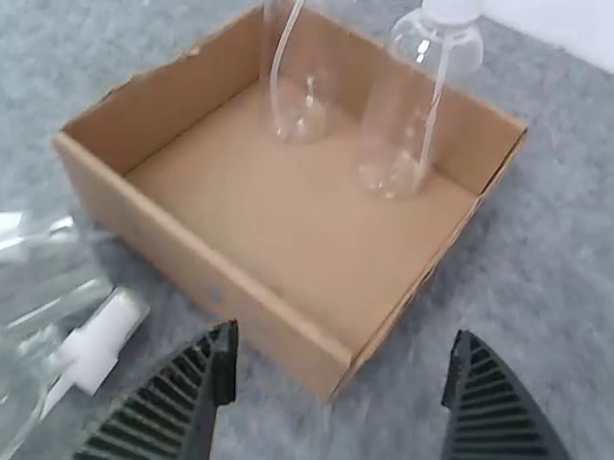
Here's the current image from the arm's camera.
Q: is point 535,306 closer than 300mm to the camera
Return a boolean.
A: true
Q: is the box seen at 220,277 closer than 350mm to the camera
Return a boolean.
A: true
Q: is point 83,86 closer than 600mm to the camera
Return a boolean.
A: true
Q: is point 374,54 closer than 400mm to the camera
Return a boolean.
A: true
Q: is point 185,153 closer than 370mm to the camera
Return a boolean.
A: true
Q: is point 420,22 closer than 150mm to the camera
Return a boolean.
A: false
